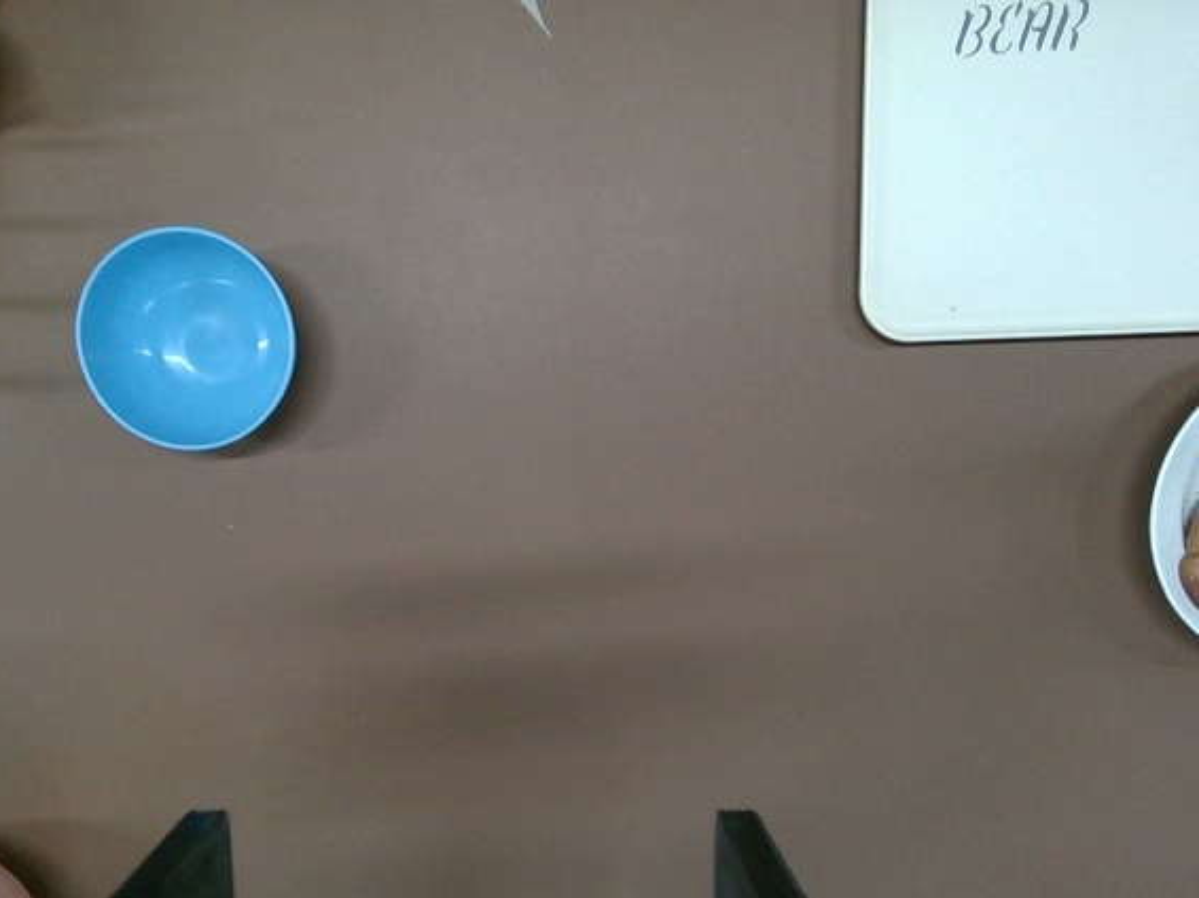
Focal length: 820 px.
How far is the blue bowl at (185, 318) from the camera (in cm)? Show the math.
Actual size ≈ 13.6 cm
Edge pixels: (186, 227), (186, 450)
Size in the image = 450 - 227 = 223 px
Depth = focal length × actual size / size in the image = 820 × 13.6 / 223 = 50.0 cm
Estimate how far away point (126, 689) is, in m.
0.59
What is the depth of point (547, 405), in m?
0.56
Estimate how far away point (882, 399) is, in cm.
55.6
